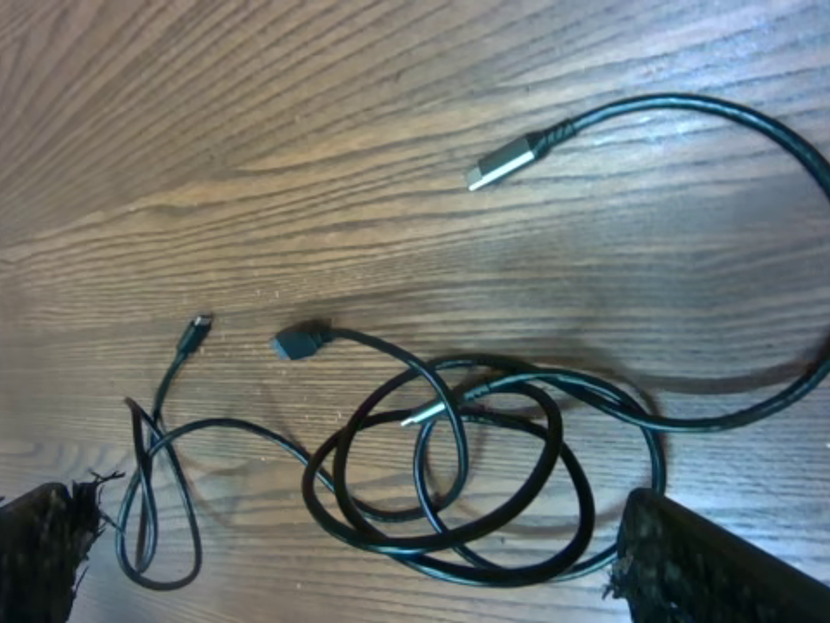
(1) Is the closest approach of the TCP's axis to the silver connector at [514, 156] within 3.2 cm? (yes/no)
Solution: no
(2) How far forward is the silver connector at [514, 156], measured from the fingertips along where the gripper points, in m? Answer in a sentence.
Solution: Along the gripper's pointing direction, the silver connector at [514, 156] lies ahead of the fingertips by 0.142 m.
